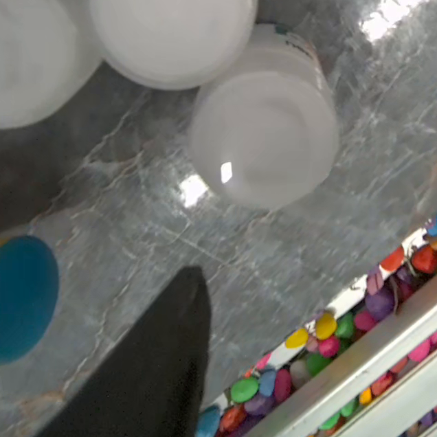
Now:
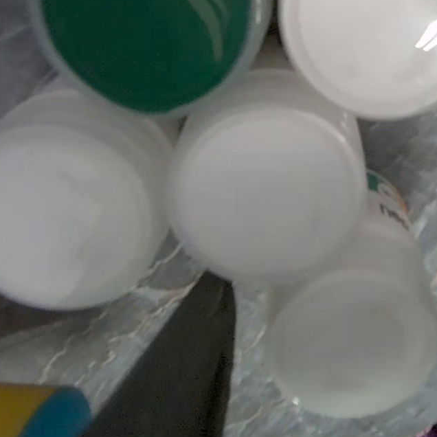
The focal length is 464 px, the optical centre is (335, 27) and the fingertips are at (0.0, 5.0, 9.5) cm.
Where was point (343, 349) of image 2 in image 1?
[254, 141]
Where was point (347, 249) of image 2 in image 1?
[249, 58]
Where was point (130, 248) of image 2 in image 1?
[60, 66]
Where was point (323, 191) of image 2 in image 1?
out of view
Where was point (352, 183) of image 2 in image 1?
out of view
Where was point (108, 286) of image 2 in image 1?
[45, 102]
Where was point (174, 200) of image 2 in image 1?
[91, 18]
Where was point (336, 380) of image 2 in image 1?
[253, 172]
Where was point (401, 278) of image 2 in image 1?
[296, 76]
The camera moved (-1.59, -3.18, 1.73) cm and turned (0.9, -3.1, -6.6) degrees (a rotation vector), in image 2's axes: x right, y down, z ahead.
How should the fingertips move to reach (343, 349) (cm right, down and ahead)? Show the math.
Same point in image 1: (254, 141)
Lens distortion: small
Without the rotation = (254, 141) rotated by (-0.9, 3.1, 6.6) degrees = (266, 139)
Parallax in y = 139 - 349 = -210 px
Pixels from centre = 139 - 27 = 112 px
Depth = (focal length · move down - pixels from centre · move ahead) / parallax = (464 · (-3.18) - 112 · 1.73) / (-210) = (-1475.52 - 193.76) / (-210) = -1669.28 / (-210) = 7.9 cm
Right of the camera ≈ 0.1 cm
Down from the camera ≈ 5.2 cm
From the fingertips = (right, down, depth) - fingertips = (0.1, 5.2, 7.9) - (0.0, 5.0, 9.5) = (0.1, 0.2, -1.6) cm
Between the fingers? yes
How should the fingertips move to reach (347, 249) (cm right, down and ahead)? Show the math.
Same point in image 1: (249, 58)
Lens distortion: small
Without the rotation = (249, 58) rotated by (-0.9, 3.1, 6.6) degrees = (271, 56)
Parallax in y = 56 - 249 = -193 px
Pixels from centre = 56 - 27 = 29 px
Depth = (focal length · move down - pixels from centre · move ahead) / parallax = (464 · (-3.18) - 29 · 1.73) / (-193) = (-1475.52 - 50.17) / (-193) = -1525.69 / (-193) = 7.9 cm
Right of the camera ≈ 0.2 cm
Down from the camera ≈ 3.6 cm
From the fingertips = (right, down, depth) - fingertips = (0.2, 3.6, 7.9) - (0.0, 5.0, 9.5) = (0.2, -1.4, -1.6) cm
Between the fingers? no
